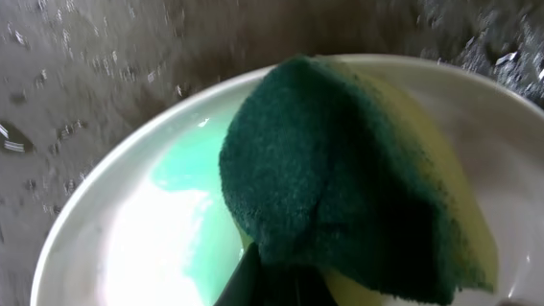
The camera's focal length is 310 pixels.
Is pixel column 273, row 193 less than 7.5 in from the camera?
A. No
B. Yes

B

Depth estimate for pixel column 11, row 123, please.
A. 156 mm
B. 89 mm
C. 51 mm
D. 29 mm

B

